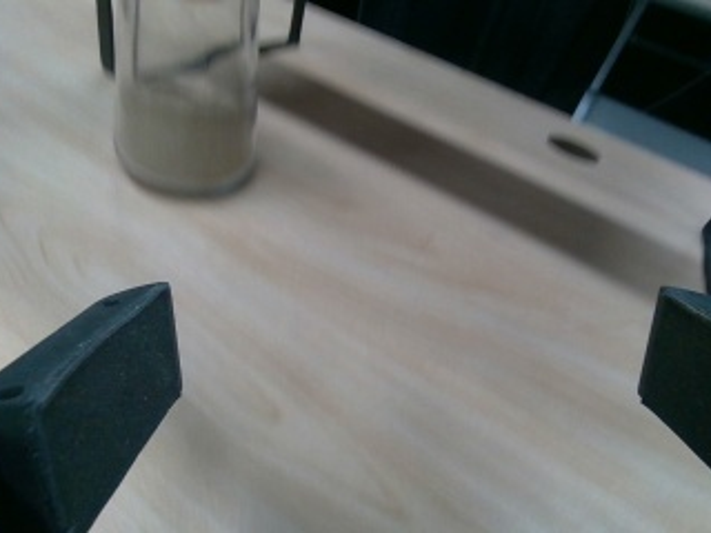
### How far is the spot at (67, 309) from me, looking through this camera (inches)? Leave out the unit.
9.4

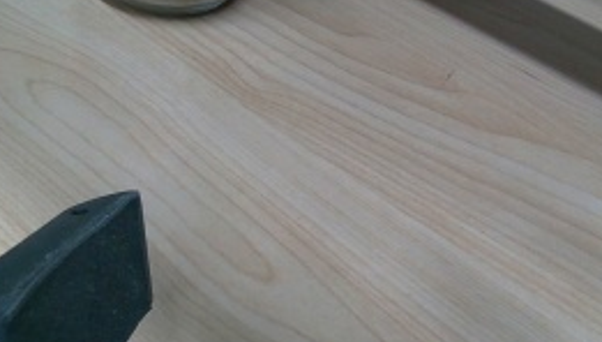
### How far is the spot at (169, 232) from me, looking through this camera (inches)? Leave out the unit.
3.4

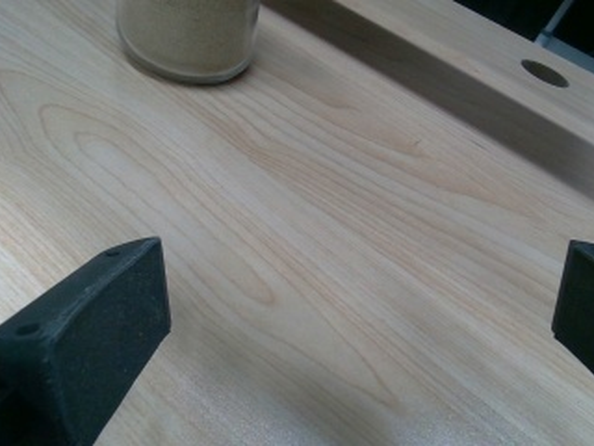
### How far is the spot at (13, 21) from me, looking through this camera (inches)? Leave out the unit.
5.0

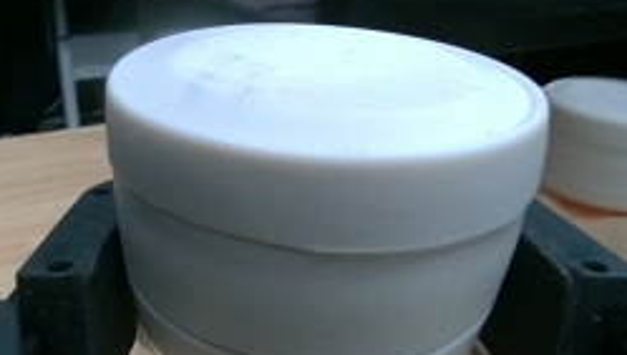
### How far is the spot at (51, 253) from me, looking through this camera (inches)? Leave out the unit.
2.8

